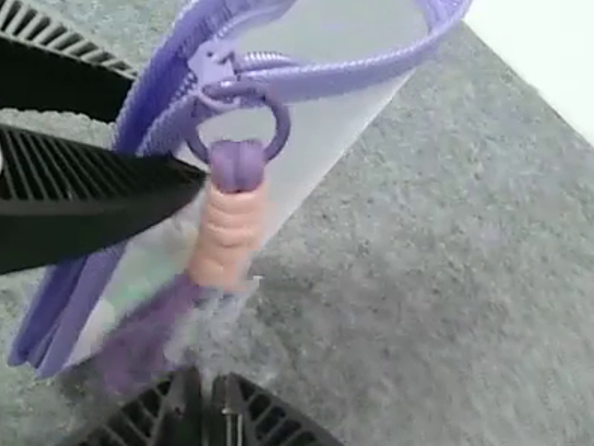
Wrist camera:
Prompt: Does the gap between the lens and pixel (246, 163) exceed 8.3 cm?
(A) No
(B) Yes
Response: (B)

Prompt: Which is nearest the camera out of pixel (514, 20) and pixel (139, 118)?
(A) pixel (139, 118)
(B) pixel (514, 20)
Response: (A)

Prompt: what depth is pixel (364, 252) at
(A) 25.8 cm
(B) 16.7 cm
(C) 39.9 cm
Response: (C)

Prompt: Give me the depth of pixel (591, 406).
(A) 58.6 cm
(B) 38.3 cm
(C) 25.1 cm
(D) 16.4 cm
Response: (B)

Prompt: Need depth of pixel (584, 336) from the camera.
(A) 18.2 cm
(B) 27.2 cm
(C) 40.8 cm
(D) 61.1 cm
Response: (C)

